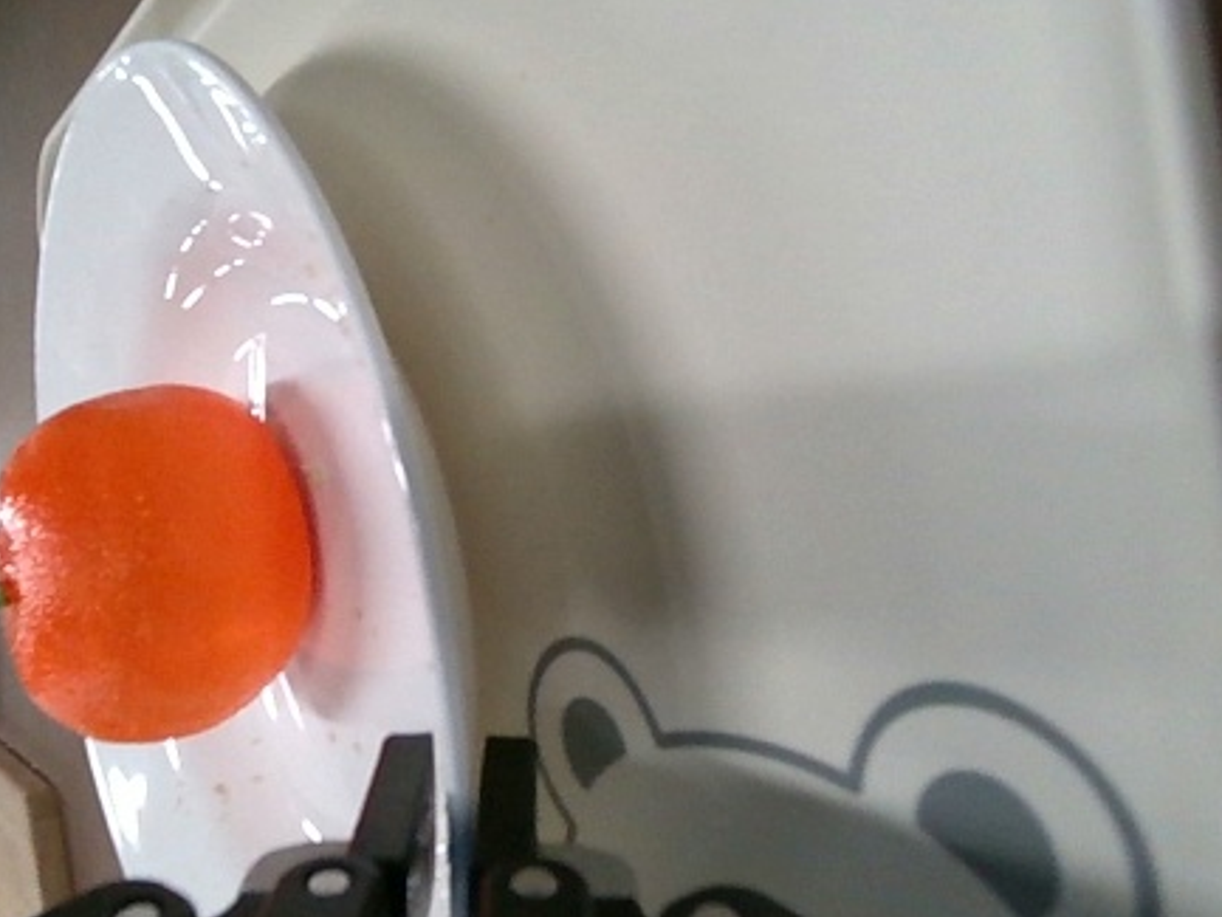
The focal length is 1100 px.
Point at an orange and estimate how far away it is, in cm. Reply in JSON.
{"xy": [150, 531], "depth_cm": 19.6}
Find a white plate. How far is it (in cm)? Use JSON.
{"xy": [196, 263], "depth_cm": 23.3}
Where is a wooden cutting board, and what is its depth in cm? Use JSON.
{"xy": [21, 833], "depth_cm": 58.1}
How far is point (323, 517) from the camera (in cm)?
22.2
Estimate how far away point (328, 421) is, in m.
0.22
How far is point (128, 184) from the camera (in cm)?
22.9
